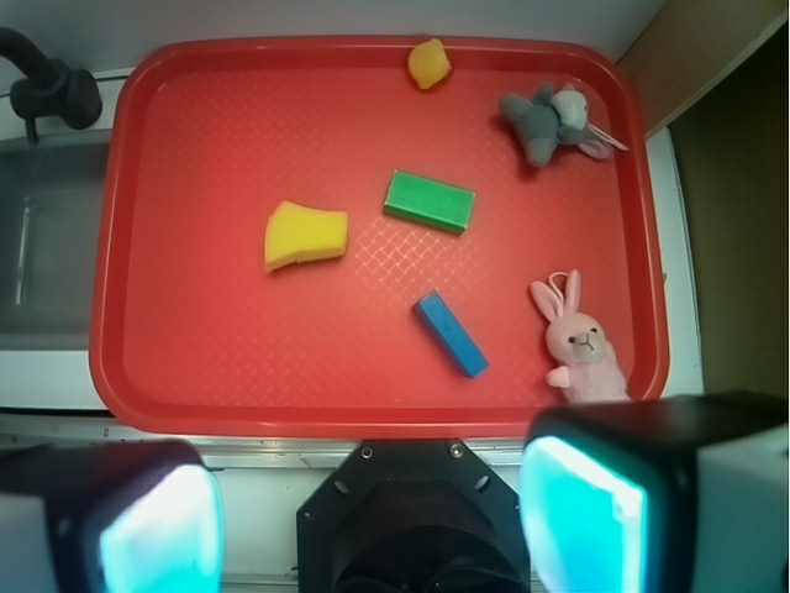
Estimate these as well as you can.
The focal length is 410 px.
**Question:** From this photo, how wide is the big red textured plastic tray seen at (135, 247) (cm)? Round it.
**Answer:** About 41 centimetres.

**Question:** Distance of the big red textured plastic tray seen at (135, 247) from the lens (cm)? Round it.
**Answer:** Close to 30 centimetres.

